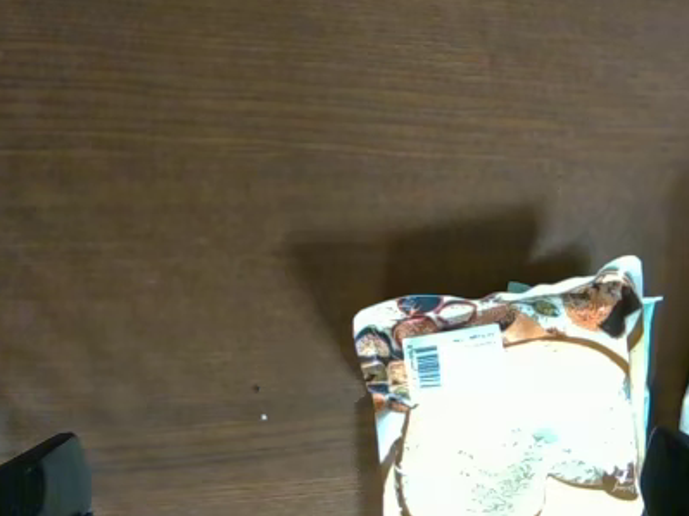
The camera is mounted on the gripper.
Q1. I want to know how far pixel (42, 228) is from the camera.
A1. 28.2 cm.

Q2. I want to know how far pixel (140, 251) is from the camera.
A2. 29.0 cm.

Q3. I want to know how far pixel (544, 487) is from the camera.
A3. 29.7 cm.

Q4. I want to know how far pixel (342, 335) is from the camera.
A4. 30.8 cm.

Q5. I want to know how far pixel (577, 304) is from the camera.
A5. 27.8 cm.

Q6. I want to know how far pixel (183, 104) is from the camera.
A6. 28.8 cm.

